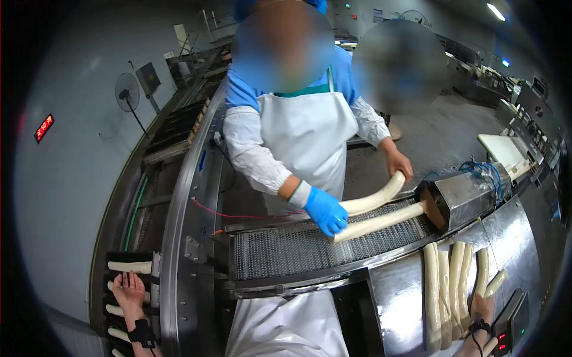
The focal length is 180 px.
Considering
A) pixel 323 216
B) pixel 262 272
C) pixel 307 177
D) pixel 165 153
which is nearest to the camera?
pixel 323 216

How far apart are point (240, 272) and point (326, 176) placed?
1.421 ft

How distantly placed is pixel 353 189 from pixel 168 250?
4.736ft

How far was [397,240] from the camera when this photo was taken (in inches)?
20.28

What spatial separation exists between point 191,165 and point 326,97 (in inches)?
25.54

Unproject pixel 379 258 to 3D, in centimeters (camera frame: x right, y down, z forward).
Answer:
(26.4, 22.2, 48.5)

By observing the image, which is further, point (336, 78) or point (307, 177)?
point (307, 177)

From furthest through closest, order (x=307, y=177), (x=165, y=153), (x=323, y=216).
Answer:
(x=165, y=153), (x=307, y=177), (x=323, y=216)

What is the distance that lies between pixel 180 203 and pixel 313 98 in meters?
0.612

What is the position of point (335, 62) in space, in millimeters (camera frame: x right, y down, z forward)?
(123, -361, 435)

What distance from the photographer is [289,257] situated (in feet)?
1.710

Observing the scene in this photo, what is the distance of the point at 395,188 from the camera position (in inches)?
20.47

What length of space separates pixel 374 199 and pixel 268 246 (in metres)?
0.360

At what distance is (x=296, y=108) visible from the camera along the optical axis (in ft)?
1.445

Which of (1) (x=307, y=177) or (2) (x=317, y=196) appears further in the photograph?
(1) (x=307, y=177)

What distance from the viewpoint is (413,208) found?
0.531m

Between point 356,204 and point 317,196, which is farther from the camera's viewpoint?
point 356,204

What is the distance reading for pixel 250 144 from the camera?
0.443 meters

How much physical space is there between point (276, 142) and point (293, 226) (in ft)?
0.902

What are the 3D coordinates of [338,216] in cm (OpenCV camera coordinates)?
(11.5, 7.7, 45.2)

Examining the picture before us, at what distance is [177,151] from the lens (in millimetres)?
784

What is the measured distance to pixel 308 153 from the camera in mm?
534

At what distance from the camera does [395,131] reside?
1863mm
